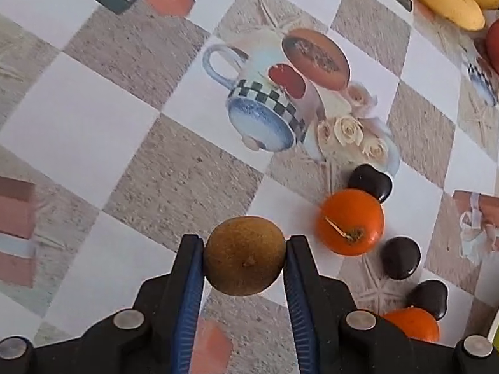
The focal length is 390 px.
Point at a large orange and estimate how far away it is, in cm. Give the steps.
Location: (351, 218)
Opposite edges: (335, 252), (365, 192)
Span in pixels = √((365 − 335)² + (252 − 192)²) = 67 px
Physical span ≈ 3.6 cm
Depth = focal length × physical span ÷ span in pixels = 390 × 3.6 ÷ 67 = 21.0 cm
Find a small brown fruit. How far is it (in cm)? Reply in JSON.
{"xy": [244, 252], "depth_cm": 11.0}
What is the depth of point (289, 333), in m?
0.195
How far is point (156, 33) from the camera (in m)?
0.222
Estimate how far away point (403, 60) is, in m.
0.288
